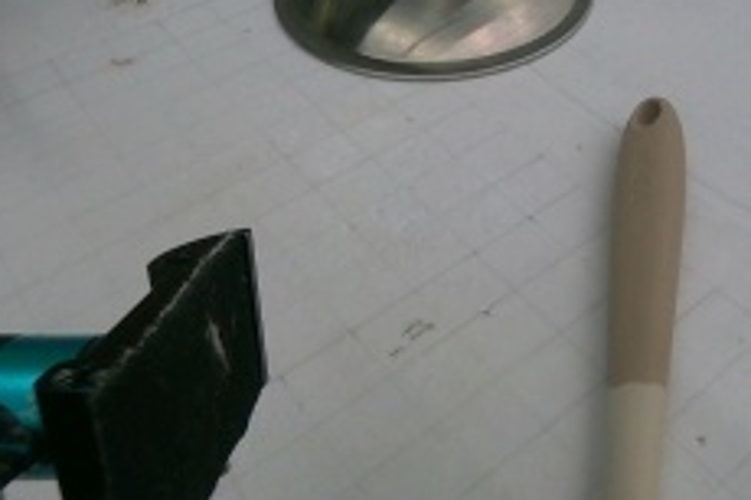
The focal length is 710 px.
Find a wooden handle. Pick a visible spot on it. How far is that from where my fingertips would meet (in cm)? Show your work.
Where the fingertips would meet: pixel (519, 282), depth ≈ 11.2 cm
Wooden handle: pixel (648, 197), depth ≈ 21.9 cm
Forward = object depth − fingertip depth = 21.9 − 11.2 = 10.7 cm
Right of the fingertips ≈ 4.8 cm
Down from the fingertips ≈ -2.0 cm
Straight-line distance = √(forward² + right² + down²) = √(10.7² + 4.8² + (-2.0)²) = 11.9 cm
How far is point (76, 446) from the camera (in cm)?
6.2
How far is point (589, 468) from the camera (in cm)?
18.1
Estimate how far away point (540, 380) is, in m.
0.20
